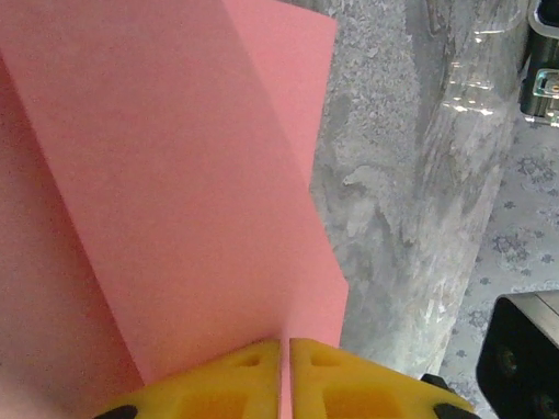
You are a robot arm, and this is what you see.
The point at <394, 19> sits 13 centimetres from the camera.
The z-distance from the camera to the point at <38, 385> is 6 centimetres.
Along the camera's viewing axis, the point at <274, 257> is 9 centimetres out.
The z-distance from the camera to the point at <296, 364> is 8 centimetres.
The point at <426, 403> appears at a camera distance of 6 centimetres.
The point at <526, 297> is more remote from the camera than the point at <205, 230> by 6 centimetres.
